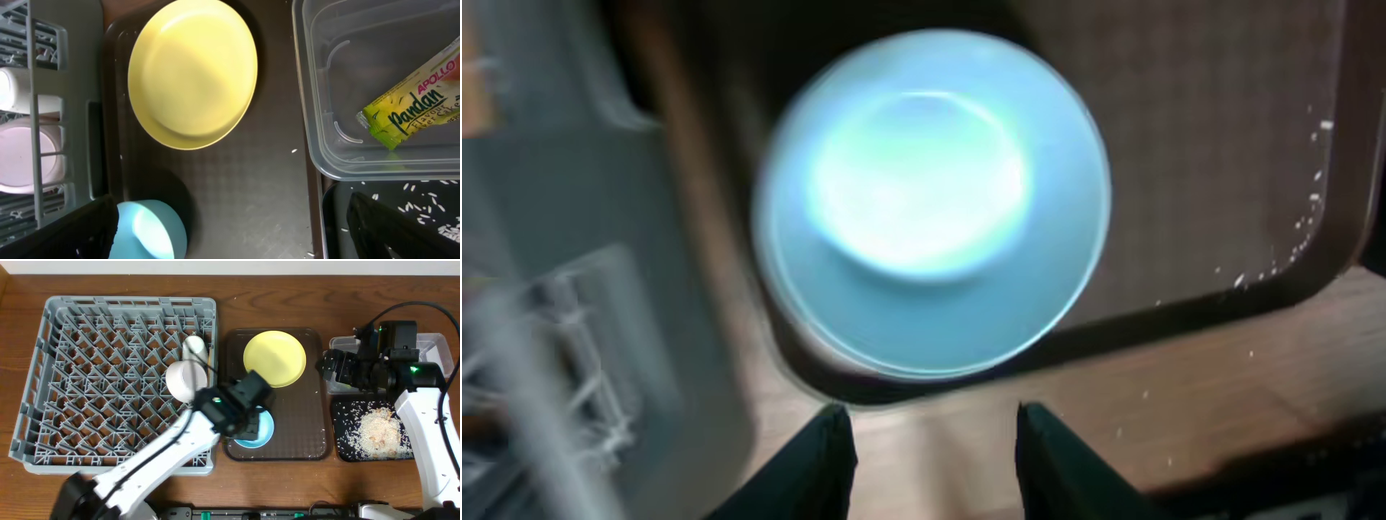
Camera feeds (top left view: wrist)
The wrapper at (x=412, y=93) sits on which side of the fingers, left or right? -> right
What is the depth value of the wrapper at (x=412, y=93)? Measure in centimetres. -> 19.5 centimetres
How much do I need to move up or down, in my own frame, to center the gripper on the wrapper at (x=412, y=93)? Measure in centimetres. -> 1.7 centimetres up
